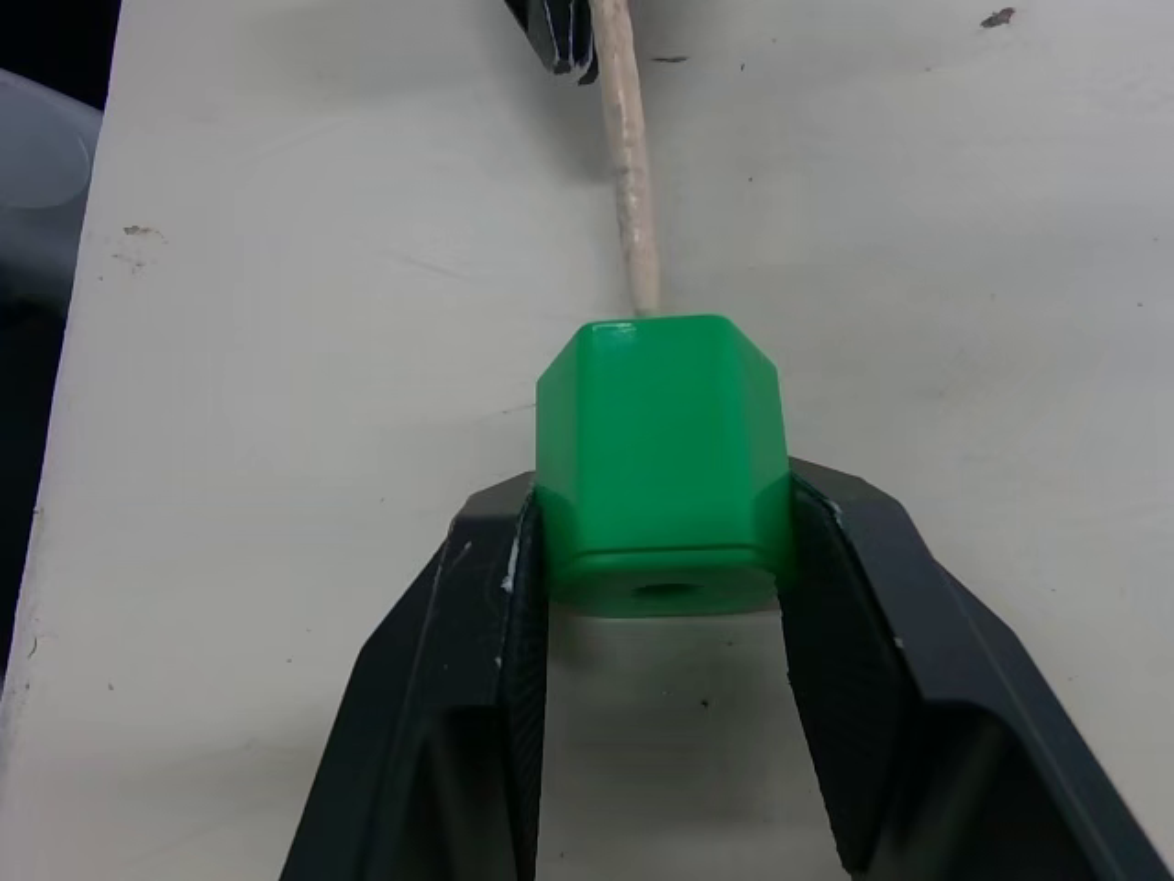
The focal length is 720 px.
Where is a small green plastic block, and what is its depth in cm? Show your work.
Pixel: (663, 448)
Edges: (537, 470), (787, 462)
Size in pixels = √((787 - 537)² + (470 - 462)²) = 250 px
Physical size ≈ 2.9 cm
Distance from the camera = focal length · physical size / size in pixels = 720 · 2.9 / 250 = 8.4 cm
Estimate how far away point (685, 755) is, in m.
0.09
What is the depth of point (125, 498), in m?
0.10
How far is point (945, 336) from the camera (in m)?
0.11
